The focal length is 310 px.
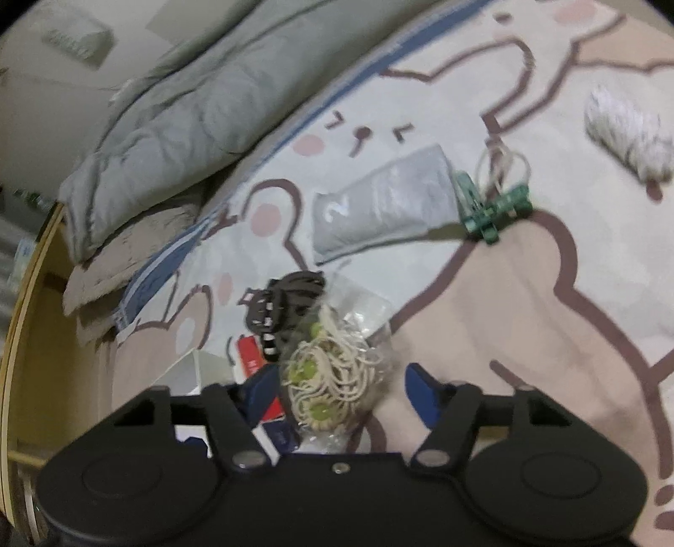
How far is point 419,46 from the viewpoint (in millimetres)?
293

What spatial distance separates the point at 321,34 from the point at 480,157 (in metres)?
0.387

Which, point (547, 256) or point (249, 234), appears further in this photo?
point (249, 234)

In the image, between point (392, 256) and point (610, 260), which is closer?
point (610, 260)

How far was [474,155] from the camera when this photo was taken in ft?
0.734

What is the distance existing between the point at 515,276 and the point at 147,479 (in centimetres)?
20.3

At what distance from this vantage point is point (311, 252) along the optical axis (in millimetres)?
303

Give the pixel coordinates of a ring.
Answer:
(497, 206)

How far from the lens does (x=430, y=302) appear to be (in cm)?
20.9

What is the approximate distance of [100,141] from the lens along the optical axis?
56.7 centimetres

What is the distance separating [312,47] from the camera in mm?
397

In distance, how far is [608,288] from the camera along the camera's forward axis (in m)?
0.134

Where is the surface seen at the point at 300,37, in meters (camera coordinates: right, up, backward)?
(-0.072, 0.427, -0.394)

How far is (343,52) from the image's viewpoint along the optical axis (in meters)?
0.403

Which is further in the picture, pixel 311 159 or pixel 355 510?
pixel 311 159

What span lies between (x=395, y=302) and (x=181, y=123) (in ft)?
1.760

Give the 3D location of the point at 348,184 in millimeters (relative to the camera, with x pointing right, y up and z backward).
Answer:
(5, 106, -297)

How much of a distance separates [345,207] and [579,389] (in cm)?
22.1

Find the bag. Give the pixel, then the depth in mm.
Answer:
(332, 370), 202 mm
